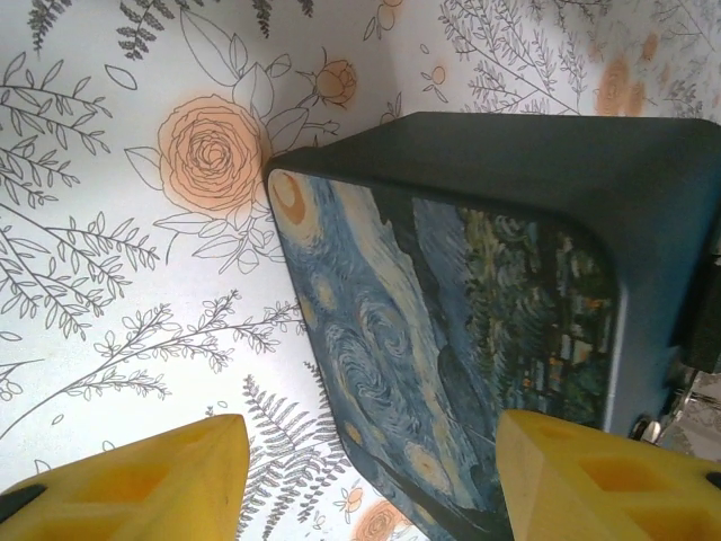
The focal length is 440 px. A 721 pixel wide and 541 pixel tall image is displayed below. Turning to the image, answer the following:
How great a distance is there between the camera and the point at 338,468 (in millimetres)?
244

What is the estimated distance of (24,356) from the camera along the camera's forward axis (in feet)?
0.441

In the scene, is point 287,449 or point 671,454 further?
point 287,449

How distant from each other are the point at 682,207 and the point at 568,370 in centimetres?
4.1

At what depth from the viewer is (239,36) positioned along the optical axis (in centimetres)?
14.6

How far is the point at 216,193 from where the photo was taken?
157mm

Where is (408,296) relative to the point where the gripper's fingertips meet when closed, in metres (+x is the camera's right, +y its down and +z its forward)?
(0.011, -0.027, 0.030)

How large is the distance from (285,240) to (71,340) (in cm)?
8.0

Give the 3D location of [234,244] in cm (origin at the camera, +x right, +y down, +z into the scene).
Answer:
(-4.9, -1.0, 16.7)

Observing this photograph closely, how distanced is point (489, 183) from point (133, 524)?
0.088 m

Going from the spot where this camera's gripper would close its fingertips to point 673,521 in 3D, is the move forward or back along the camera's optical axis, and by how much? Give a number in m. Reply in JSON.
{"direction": "back", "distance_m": 0.040}

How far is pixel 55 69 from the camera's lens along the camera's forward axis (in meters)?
0.119

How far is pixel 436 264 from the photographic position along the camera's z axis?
10.8cm

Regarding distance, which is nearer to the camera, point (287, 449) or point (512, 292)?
point (512, 292)

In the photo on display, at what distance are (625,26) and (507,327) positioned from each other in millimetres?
305

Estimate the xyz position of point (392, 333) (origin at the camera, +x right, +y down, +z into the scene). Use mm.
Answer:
(9, 20, 139)

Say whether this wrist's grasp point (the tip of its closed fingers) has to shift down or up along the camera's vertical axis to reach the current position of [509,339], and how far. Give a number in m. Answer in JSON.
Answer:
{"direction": "up", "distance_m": 0.019}

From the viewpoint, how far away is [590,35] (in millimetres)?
274

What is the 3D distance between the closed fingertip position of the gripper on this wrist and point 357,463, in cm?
15.1

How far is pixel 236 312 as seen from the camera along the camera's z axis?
0.176 meters

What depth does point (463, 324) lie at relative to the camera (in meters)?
0.110

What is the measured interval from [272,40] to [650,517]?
0.164 m

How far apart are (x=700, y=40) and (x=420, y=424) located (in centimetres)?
43.4

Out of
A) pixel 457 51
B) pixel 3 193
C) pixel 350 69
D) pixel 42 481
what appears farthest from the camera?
pixel 457 51

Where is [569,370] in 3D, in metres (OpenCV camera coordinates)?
(0.042, 0.020, 0.089)

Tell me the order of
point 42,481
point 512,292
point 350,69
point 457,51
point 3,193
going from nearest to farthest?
1. point 42,481
2. point 512,292
3. point 3,193
4. point 350,69
5. point 457,51

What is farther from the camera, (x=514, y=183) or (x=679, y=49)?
(x=679, y=49)
